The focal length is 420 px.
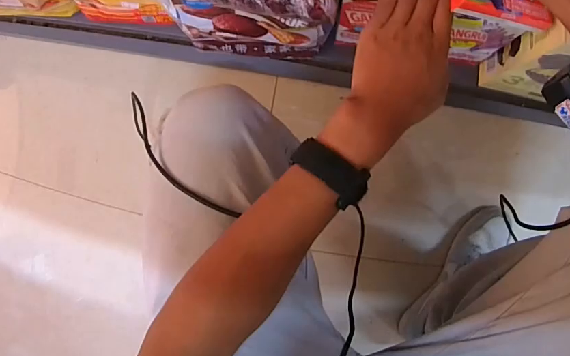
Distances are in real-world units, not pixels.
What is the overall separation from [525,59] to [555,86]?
0.123 m

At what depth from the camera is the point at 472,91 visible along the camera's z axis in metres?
0.490

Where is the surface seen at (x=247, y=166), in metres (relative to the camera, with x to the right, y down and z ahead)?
(-0.036, -0.011, 0.409)

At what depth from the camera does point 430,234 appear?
681 millimetres

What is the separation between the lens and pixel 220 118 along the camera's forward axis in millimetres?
418

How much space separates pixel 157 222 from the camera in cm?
39.8

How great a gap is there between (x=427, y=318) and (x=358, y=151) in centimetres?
39.0

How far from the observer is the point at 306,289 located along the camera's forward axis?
41.1 cm

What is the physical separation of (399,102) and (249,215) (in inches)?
5.61

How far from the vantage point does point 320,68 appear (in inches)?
19.77

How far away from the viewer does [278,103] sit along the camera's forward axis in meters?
0.694

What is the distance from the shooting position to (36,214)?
72.6cm

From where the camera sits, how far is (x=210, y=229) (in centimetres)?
37.6

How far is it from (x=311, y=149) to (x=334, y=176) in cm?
2.9

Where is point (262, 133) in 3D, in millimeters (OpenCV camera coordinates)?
(-23, -46, 433)

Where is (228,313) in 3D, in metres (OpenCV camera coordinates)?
(-0.037, 0.094, 0.277)
